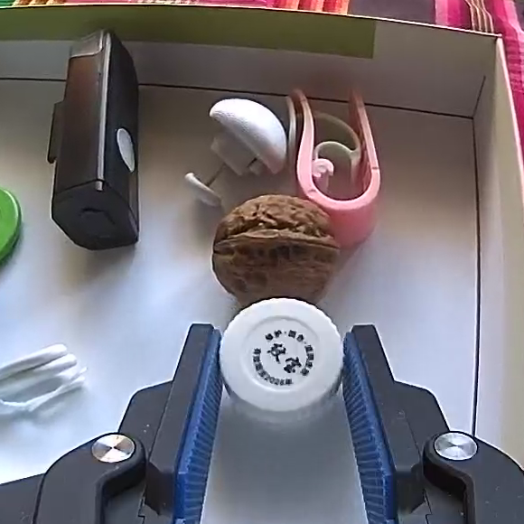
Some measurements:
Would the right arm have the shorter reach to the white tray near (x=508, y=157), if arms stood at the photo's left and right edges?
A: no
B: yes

B

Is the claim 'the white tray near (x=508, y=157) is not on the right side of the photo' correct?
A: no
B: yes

A

